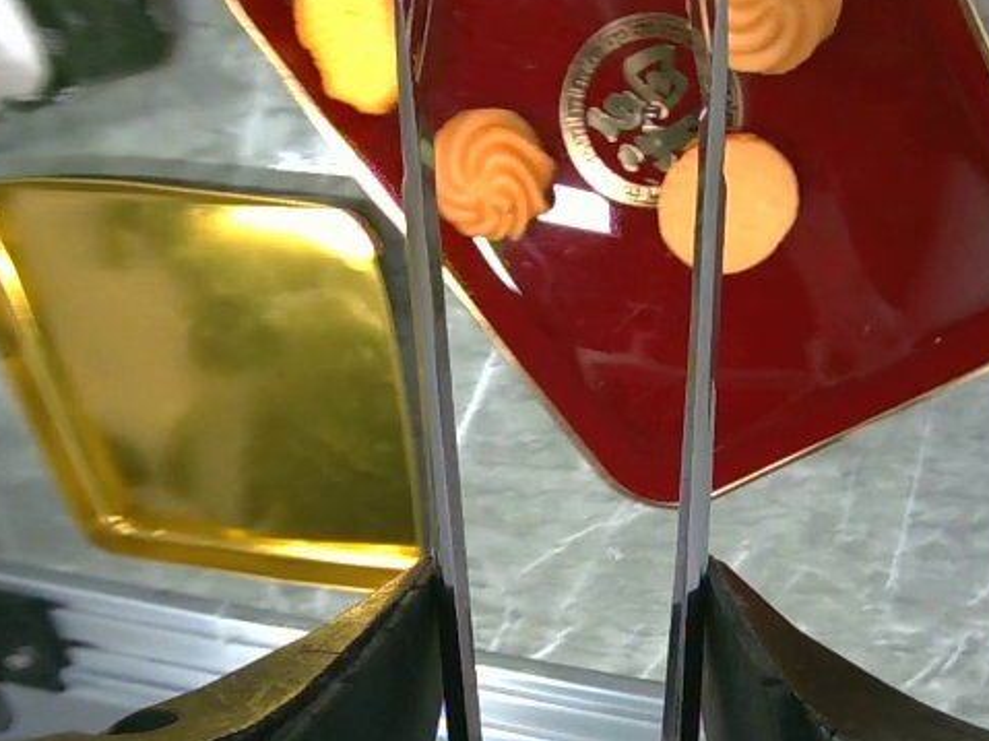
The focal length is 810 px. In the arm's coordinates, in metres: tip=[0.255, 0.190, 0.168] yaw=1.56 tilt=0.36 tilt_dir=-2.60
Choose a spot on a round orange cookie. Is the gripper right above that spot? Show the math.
Round orange cookie: pixel (494, 170)
Where the gripper would land: (676, 290)
Offset right in the picture ≈ -0.057 m
Offset up in the picture ≈ 0.040 m
Picture right, in the arm's axes = (cos(yaw), sin(yaw)) = (cos(1.56), sin(1.56)) = (0.011, 1.000)
Picture up, in the arm's axes = (-sin(yaw), cos(yaw)) = (-1.000, 0.011)
Move = offset right × picture right + offset up × picture up = -0.057 × (0.011, 1.000) + 0.040 × (-1.000, 0.011) = (-0.041, -0.057) m
Target = tip + move = (0.255, 0.190) + (-0.041, -0.057) = (0.214, 0.133) m
Length of the move = √((-0.041)² + (-0.057)²) = 0.070 m
Lined up (within 0.02 m)? 0.070 ≥ 0.02, so no
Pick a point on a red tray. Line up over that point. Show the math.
Red tray: pixel (926, 263)
Where the gripper would land: (676, 290)
Offset right in the picture ≈ 0.079 m
Offset up in the picture ≈ 0.015 m
Picture right, in the arm's axes = (cos(yaw), sin(yaw)) = (cos(1.56), sin(1.56)) = (0.011, 1.000)
Picture up, in the arm's axes = (-sin(yaw), cos(yaw)) = (-1.000, 0.011)
Move = offset right × picture right + offset up × picture up = 0.079 × (0.011, 1.000) + 0.015 × (-1.000, 0.011) = (-0.014, 0.079) m
Target = tip + move = (0.255, 0.190) + (-0.014, 0.079) = (0.241, 0.269) m
Length of the move = √((-0.014)² + 0.079²) = 0.080 m
Lined up before moving (within 0.02 m)? 0.080 ≥ 0.02, so no
